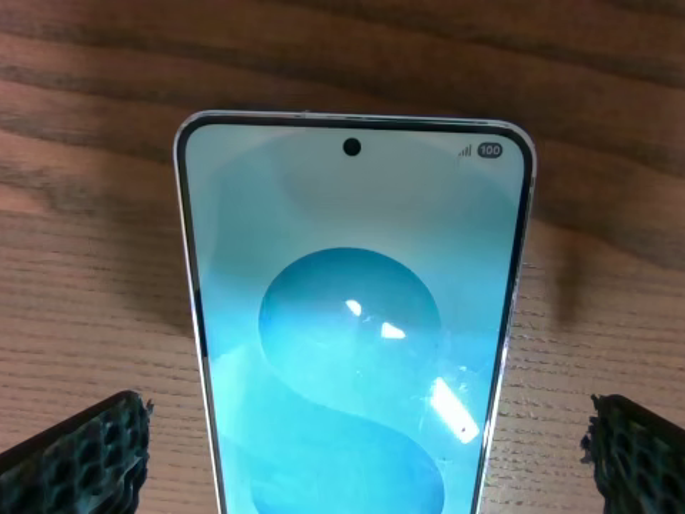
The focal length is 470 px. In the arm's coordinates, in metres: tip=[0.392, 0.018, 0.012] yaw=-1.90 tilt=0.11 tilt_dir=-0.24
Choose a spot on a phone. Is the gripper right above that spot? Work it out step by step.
Phone: at (354, 213)
Where the gripper would land: (362, 386)
Offset right in the picture: about -0.002 m
Offset up in the picture: about 0.042 m
Picture right, in the arm's axes = (cos(yaw), sin(yaw)) = (cos(-1.90), sin(-1.90)) = (-0.323, -0.946)
Picture up, in the arm's axes = (-sin(yaw), cos(yaw)) = (0.946, -0.323)
Move = offset right * picture right + offset up * picture up = -0.002 * (-0.323, -0.946) + 0.042 * (0.946, -0.323) = (0.040, -0.012) m
Goal = tip + move = (0.392, 0.018) + (0.040, -0.012) = (0.432, 0.006) m
Length of the move = sqrt(0.040^2 + (-0.012)^2) = 0.042 m
Lined up (within 0.02 m)? 0.042 >= 0.02, so no
